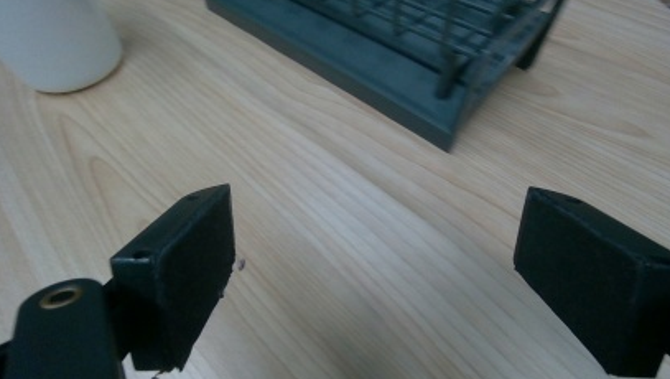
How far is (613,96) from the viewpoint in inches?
8.33

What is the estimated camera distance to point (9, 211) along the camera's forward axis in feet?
0.60

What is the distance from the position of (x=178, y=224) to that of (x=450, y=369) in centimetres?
11.4

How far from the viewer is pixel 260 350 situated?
0.14 metres

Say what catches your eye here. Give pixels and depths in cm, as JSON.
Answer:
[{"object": "cup", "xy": [53, 37], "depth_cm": 20.6}, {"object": "basket", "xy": [402, 48], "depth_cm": 20.9}]

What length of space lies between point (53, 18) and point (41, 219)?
11.4 centimetres

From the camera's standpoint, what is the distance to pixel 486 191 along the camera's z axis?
0.18m

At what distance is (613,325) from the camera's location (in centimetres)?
6.6

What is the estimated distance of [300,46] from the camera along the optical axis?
0.23 m

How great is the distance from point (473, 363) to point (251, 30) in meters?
0.25

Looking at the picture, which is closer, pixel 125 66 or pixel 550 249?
pixel 550 249

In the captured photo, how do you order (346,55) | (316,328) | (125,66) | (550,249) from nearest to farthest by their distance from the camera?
(550,249) < (316,328) < (346,55) < (125,66)

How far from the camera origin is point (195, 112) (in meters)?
0.22

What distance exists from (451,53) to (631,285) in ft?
0.44

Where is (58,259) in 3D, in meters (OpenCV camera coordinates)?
(-0.128, 0.032, 0.165)

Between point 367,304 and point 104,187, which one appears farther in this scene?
point 104,187

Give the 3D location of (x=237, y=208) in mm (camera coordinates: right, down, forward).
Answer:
(-48, 9, 177)

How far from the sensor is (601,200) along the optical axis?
0.561 feet
